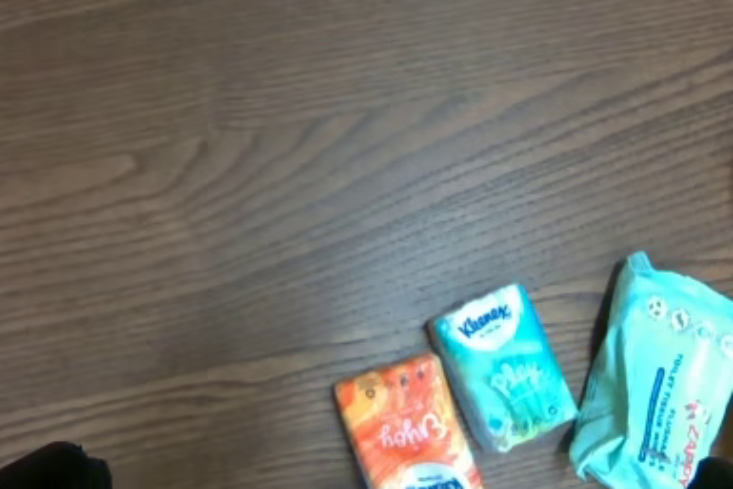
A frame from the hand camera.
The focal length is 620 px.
To move the view from the teal wipes pack at [667, 364] over to the orange tissue pack at [396, 404], should the camera pan left or right?
Answer:
Left.
If motion from the teal tissue pack at [490, 337]'s position to the teal wipes pack at [667, 364]'s position continued one more equal step, would it end up to the left or right of the teal wipes pack at [667, 364]?
Answer:
Right.
To centre the teal tissue pack at [490, 337] in the shot, which way should the camera pan, right or left?
Answer:
Right.
